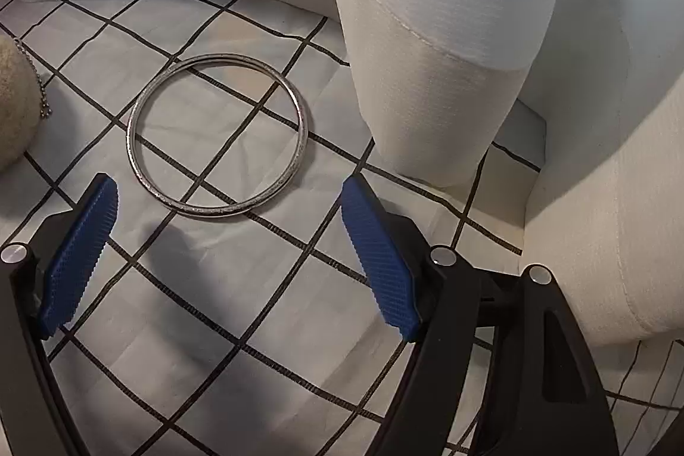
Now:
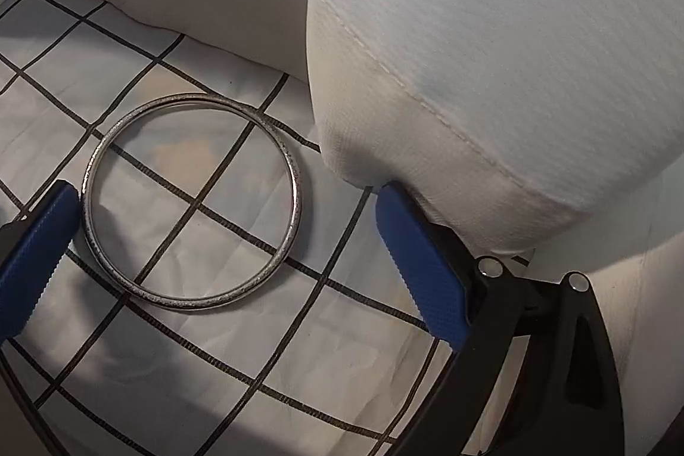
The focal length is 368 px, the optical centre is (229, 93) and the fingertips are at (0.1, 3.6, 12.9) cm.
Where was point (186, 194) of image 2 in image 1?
[251, 100]
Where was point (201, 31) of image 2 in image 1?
out of view
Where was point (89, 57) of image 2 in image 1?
[168, 8]
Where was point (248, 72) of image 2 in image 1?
[297, 15]
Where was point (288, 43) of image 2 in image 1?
out of view
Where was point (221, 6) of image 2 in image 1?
out of view
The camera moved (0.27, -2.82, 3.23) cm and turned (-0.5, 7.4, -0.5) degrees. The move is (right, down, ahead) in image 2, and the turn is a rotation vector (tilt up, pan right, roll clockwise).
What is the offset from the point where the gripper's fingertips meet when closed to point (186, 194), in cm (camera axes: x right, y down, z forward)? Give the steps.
Same point in image 1: (251, 100)
Lens distortion: small
With the camera's turn undone = (251, 100) rotated by (0.5, -7.4, 0.5) degrees = (203, 97)
Shift in y = 97 - 194 = -97 px
Pixels from centre = 97 - 93 = 4 px
Depth = (focal length · move down - pixels from centre · move ahead) / shift = (368 · (-2.82) - 4 · 3.23) / (-97) = (-1037.76 - 12.92) / (-97) = -1050.68 / (-97) = 10.8 cm
Right of the camera = (x - centre x) · depth / focal length = (186 - 229) · 10.8 / 368 = -1.3 cm
Down from the camera = (y - centre y) · depth / focal length = (194 - 93) · 10.8 / 368 = 3.0 cm
Offset = (right, down, depth) - fingertips = (-1.3, 3.0, 10.8) - (0.1, 3.6, 12.9) = (-1.4, -0.6, -2.1) cm
Between the fingers? maybe
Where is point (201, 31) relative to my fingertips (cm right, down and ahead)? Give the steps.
Same point in image 1: out of view, so can't triangulate
Estimated depth ≈ 13.4 cm
Right of the camera = (x - centre x) · depth / focal length = (201 - 229) · 13.4 / 368 = -1.0 cm
Down from the camera = (y - centre y) · depth / focal length = (31 - 93) · 13.4 / 368 = -2.3 cm
Offset = (right, down, depth) - fingertips = (-1.0, -2.3, 13.4) - (0.1, 3.6, 12.9) = (-1.1, -5.9, 0.5) cm
Between the fingers? no
